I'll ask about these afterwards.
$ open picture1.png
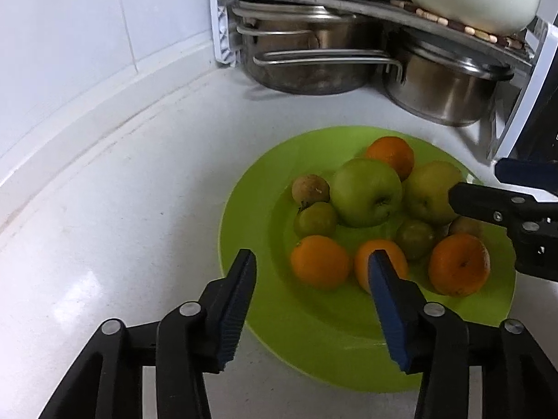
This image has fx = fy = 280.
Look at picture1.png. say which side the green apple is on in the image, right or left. right
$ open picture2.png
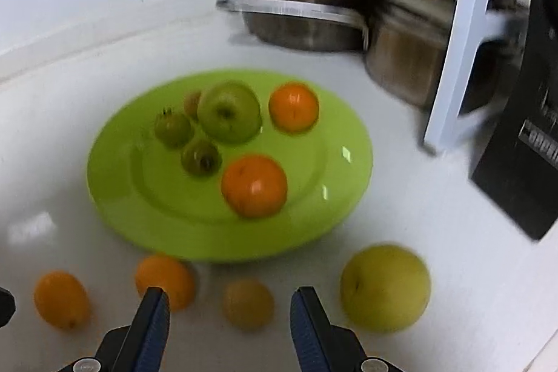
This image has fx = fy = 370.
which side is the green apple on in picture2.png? right
